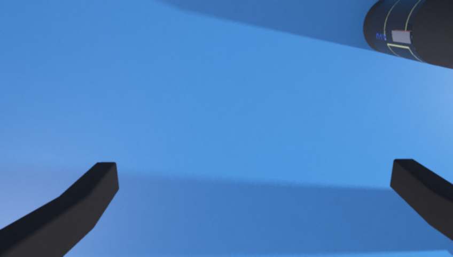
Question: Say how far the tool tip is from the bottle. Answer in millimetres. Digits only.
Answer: 129

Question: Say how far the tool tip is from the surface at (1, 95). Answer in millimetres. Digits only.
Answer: 262

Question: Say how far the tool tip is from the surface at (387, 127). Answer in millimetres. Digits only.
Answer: 201

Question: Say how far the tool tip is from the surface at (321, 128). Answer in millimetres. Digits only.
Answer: 175

